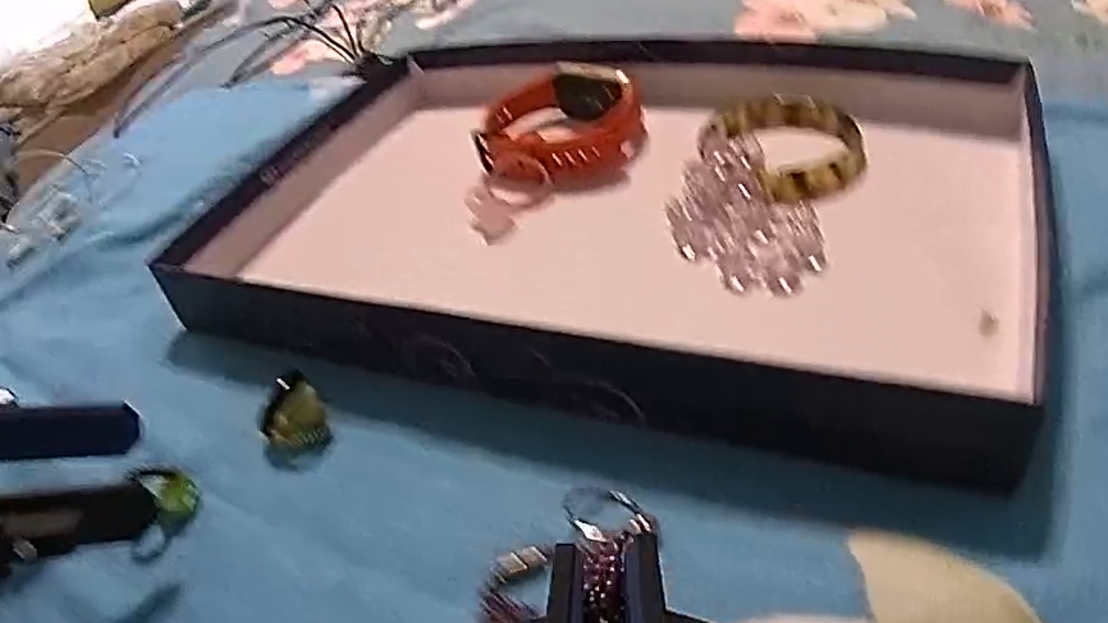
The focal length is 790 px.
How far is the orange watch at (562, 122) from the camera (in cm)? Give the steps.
Real size: about 6.7 cm
Edges: (474, 132), (642, 113)
Size in the image = sqrt((642 - 474)^2 + (132 - 113)^2) = 169 px
Depth = focal length * real size / size in the image = 790 * 6.7 / 169 = 31.3 cm
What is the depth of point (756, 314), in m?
0.23
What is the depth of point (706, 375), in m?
0.18
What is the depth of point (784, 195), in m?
0.26
